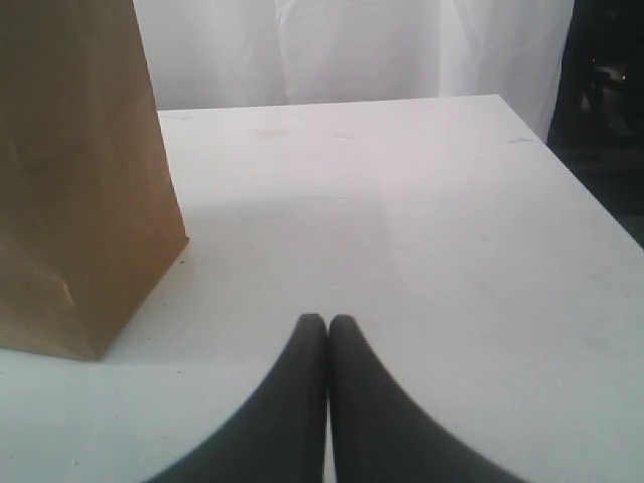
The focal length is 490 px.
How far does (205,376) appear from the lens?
32.1 centimetres

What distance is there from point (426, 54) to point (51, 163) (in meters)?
0.627

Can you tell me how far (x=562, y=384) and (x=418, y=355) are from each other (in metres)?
0.087

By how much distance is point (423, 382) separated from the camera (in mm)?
309

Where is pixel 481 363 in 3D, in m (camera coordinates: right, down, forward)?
(0.103, 0.092, 0.319)

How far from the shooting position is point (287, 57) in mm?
780

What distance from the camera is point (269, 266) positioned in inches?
16.36

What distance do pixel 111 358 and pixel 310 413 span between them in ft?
0.998

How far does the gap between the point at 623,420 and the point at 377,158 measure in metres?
0.361

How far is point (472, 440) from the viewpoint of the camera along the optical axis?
0.903 feet

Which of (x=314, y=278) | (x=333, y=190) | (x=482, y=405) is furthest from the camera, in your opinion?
(x=333, y=190)

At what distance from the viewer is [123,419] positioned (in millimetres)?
297

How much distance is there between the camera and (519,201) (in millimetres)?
480

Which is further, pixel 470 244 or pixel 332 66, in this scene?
pixel 332 66

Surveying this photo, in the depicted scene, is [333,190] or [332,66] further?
[332,66]

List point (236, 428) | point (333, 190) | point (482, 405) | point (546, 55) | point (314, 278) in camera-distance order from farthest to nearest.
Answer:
1. point (546, 55)
2. point (333, 190)
3. point (314, 278)
4. point (482, 405)
5. point (236, 428)

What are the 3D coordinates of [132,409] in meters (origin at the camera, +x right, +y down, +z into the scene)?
(-0.114, 0.115, 0.303)

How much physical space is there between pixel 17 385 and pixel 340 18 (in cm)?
62.8

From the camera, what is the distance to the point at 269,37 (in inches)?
30.06

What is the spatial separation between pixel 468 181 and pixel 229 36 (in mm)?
452

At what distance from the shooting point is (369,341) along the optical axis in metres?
0.339

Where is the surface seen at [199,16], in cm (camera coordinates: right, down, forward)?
(-18.1, -30.4, 74.9)
